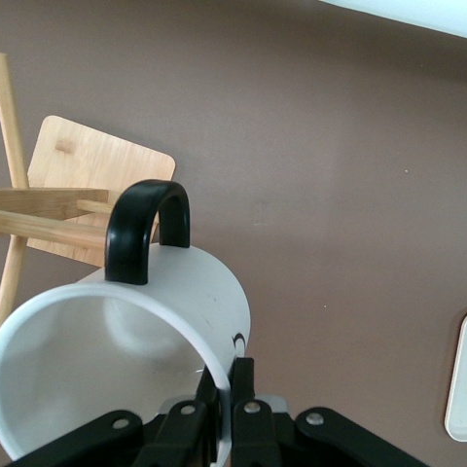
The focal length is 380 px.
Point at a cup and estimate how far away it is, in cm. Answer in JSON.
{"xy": [100, 344], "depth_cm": 19.4}
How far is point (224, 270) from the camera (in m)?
0.186
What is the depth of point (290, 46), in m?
0.486
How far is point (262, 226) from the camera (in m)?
0.509
